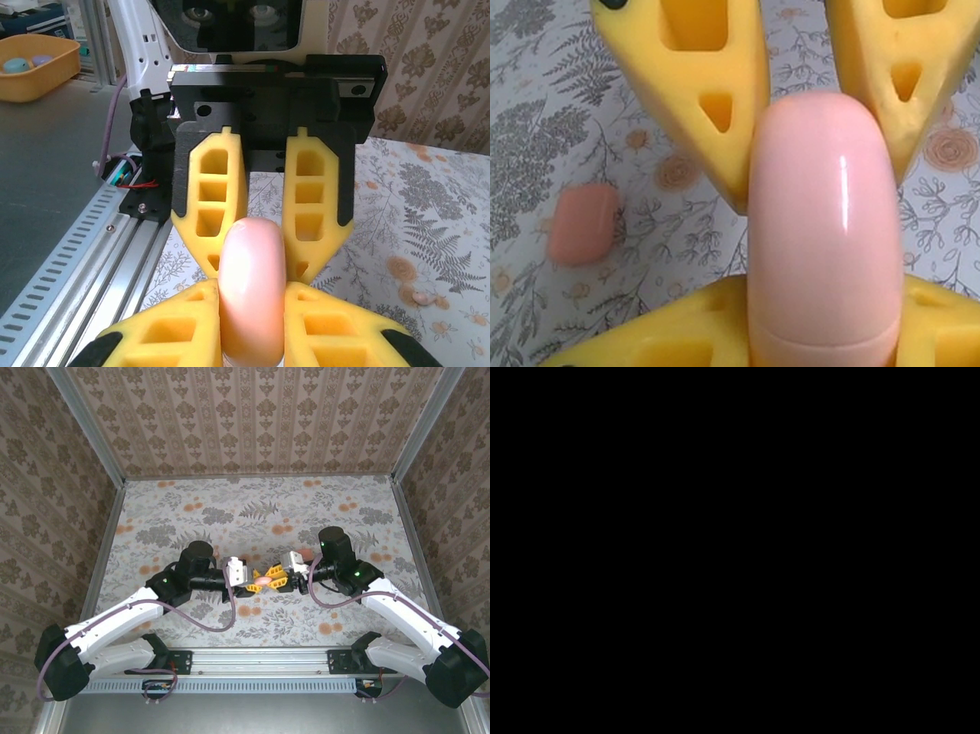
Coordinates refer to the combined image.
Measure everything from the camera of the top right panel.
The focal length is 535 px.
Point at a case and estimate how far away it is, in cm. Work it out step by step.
Pixel: (824, 257)
Edges: (749, 257), (902, 257)
Apparent span = 902 - 749 = 153 px
Real span ~ 1.9 cm
Depth = focal length * real span / apparent span = 535 * 1.9 / 153 = 6.6 cm
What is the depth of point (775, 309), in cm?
6.3
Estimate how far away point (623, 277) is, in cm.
35.5
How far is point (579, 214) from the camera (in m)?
0.37
